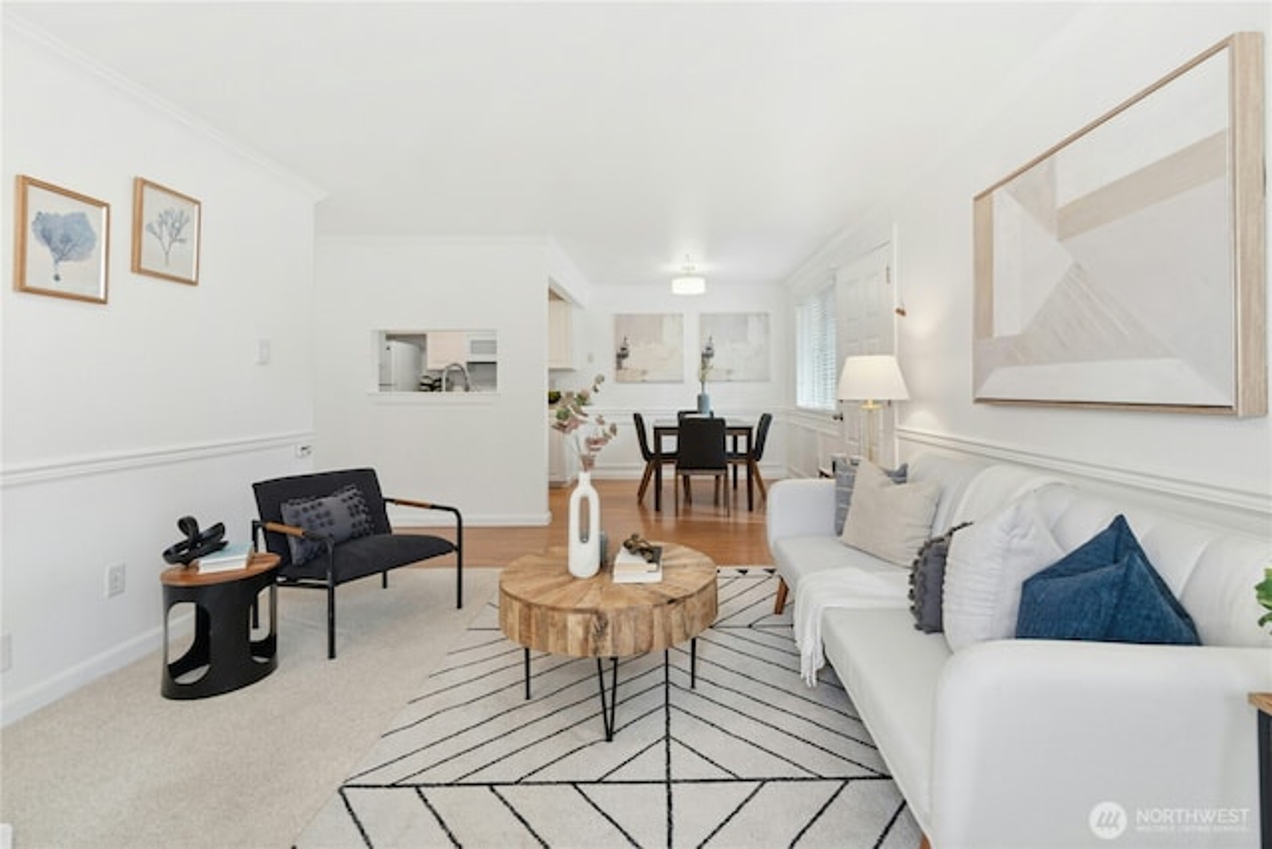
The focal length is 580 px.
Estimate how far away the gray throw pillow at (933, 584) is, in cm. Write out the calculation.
Edge pixels: (956, 525), (926, 634)
Actual span ≈ 34.6 cm
Span in the image = √((956 - 926)² + (634 - 525)²) = 113 px
Depth = focal length · actual span / span in the image = 580 · 34.6 / 113 = 177.6 cm
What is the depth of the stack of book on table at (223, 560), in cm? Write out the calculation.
Edge pixels: (196, 562), (250, 554)
Actual span ≈ 21.6 cm
Span in the image = √((250 - 196)² + (562 - 554)²) = 55 px
Depth = focal length · actual span / span in the image = 580 · 21.6 / 55 = 227.8 cm
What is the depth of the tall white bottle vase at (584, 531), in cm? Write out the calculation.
Edge pixels: (584, 469), (584, 579)
Actual span ≈ 40.4 cm
Span in the image = 579 - 469 = 110 px
Depth = focal length · actual span / span in the image = 580 · 40.4 / 110 = 213.0 cm
